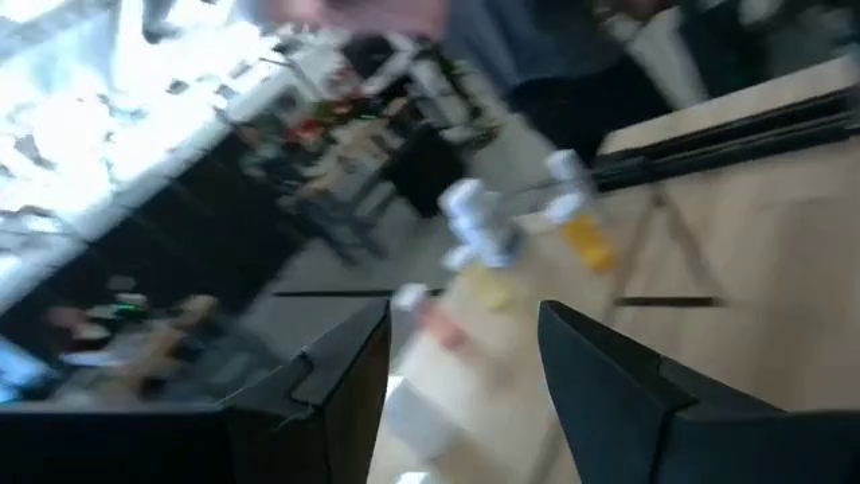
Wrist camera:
Operator: What is the distance that the fingertips are from the orange-pink medicine bottle at (413, 301)?
Robot: 26.9cm
